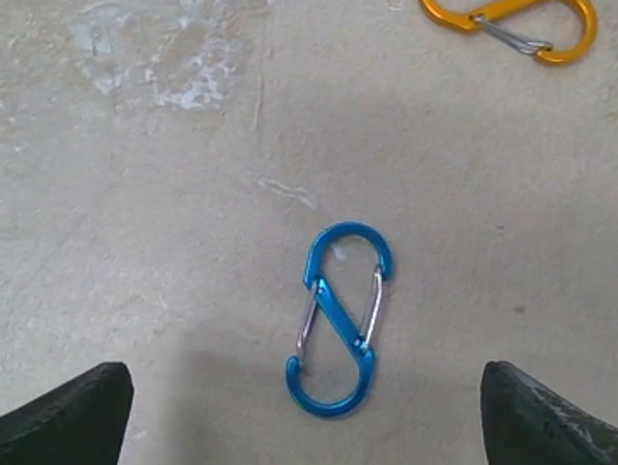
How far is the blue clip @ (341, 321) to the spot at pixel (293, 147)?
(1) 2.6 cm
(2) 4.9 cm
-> 2
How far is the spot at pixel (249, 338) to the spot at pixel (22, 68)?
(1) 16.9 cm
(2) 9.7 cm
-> 2
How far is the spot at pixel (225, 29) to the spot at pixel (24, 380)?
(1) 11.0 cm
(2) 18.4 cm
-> 1
